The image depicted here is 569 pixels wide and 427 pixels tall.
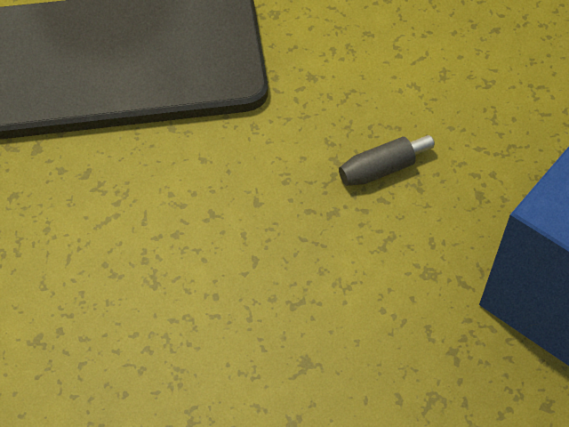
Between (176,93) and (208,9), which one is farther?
(208,9)

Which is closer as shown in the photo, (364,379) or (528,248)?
(528,248)

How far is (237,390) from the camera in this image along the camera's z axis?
1.004 feet

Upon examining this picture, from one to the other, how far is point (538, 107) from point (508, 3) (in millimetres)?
62

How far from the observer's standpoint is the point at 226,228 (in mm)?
343

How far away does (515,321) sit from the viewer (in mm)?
313

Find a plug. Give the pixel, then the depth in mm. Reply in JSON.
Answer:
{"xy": [383, 160], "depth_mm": 346}

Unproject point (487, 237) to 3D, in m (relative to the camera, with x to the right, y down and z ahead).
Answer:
(0.076, 0.009, 0.339)

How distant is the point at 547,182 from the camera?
28.0 cm

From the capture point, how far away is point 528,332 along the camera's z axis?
1.023ft

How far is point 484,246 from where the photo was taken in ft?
1.105

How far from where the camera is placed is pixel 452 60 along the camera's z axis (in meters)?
0.390

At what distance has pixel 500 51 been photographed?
39.3 cm

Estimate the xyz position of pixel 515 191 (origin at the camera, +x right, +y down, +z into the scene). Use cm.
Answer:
(8.9, -0.8, 35.1)

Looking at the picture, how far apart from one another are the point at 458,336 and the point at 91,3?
21.7cm

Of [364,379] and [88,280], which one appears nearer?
[364,379]

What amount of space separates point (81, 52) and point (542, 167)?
19.7 centimetres

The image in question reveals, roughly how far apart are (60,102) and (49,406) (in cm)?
12.8
